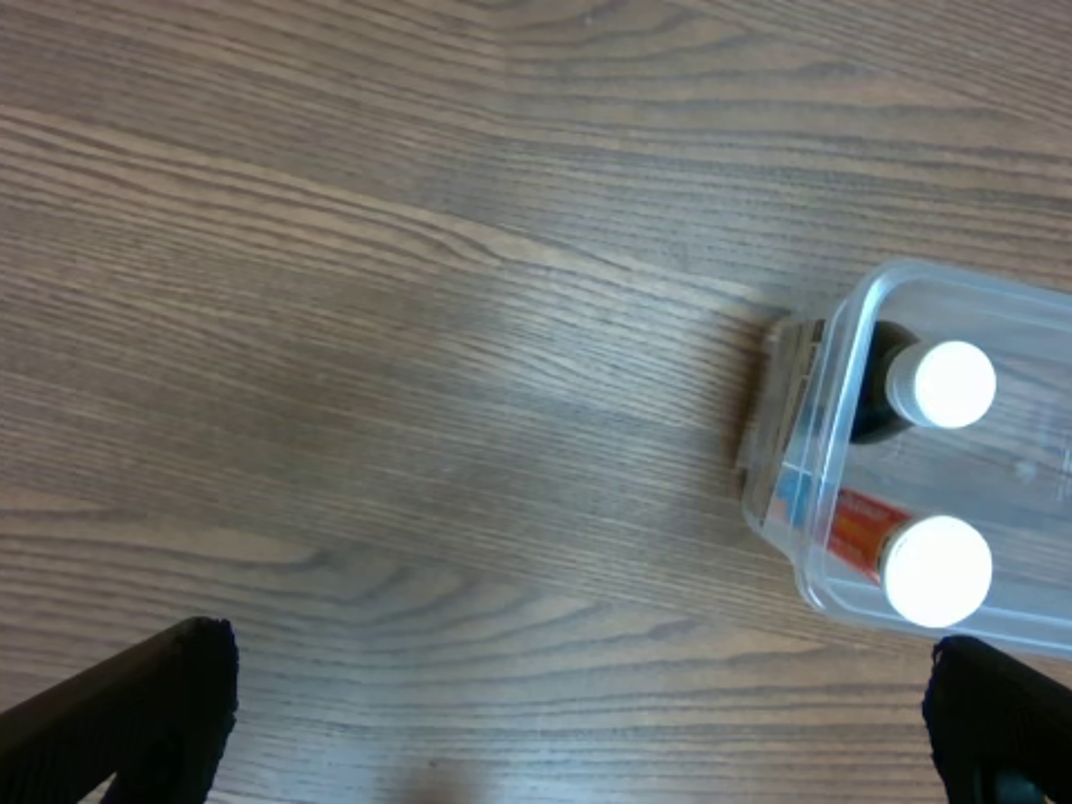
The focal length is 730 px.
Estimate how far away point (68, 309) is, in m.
0.31
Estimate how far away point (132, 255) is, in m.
0.31
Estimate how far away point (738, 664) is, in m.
0.36
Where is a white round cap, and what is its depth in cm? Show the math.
Pixel: (936, 561)
Opposite edges: (936, 517), (936, 626)
Span in the image = 626 - 517 = 109 px
Physical span ≈ 3.4 cm
Distance from the camera = focal length * physical span / span in the image = 730 * 3.4 / 109 = 22.8 cm
